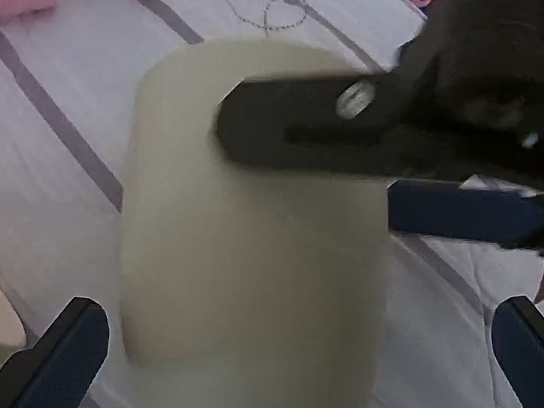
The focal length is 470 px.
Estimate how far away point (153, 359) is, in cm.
9.7
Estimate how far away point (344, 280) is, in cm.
10.0
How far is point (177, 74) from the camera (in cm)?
11.3
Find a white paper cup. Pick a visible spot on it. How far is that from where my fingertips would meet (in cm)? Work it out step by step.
Where the fingertips would meet: pixel (296, 288), depth ~ 13.1 cm
White paper cup: pixel (254, 278), depth ~ 9.4 cm
Ahead = object depth - fingertip depth = 9.4 - 13.1 = -3.7 cm
Right of the fingertips ~ -0.9 cm
Down from the fingertips ~ -1.2 cm
Straight-line distance = sqrt(ahead**2 + right**2 + down**2) = sqrt((-3.7)**2 + (-0.9)**2 + (-1.2)**2) = 4.0 cm
